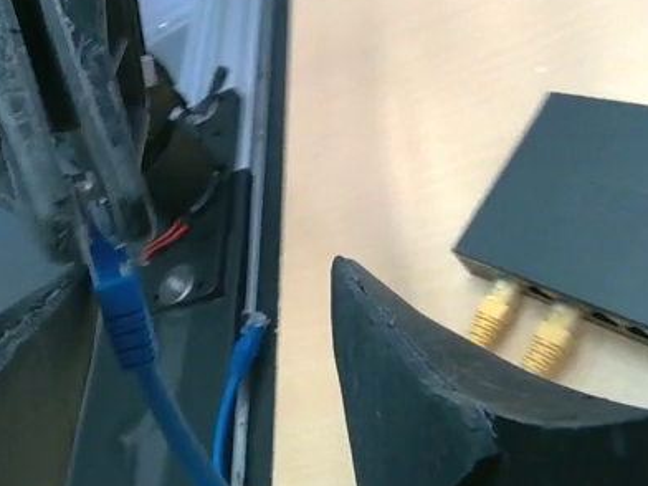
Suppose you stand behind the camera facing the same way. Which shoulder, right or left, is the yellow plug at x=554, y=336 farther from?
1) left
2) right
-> 1
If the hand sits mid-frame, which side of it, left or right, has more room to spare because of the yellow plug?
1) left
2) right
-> 1
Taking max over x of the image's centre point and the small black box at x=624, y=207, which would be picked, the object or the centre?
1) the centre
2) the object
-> 2
